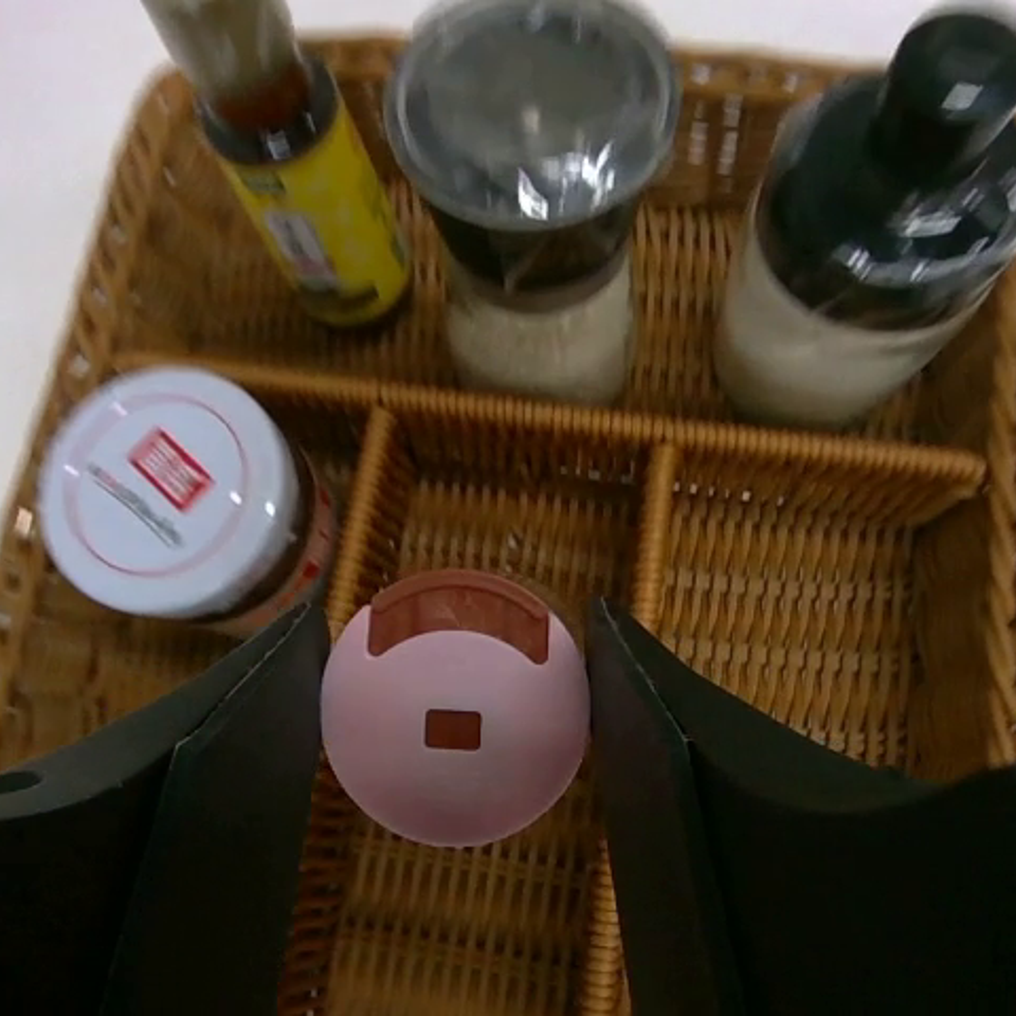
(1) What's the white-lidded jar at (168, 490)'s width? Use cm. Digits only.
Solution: 7.4
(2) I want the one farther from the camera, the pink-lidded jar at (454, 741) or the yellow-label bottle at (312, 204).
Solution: yellow-label bottle
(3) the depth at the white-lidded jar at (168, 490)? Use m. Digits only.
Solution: 0.199
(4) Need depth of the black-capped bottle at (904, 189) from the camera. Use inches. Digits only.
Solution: 6.9
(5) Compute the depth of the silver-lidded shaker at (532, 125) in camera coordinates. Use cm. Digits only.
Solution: 17.1
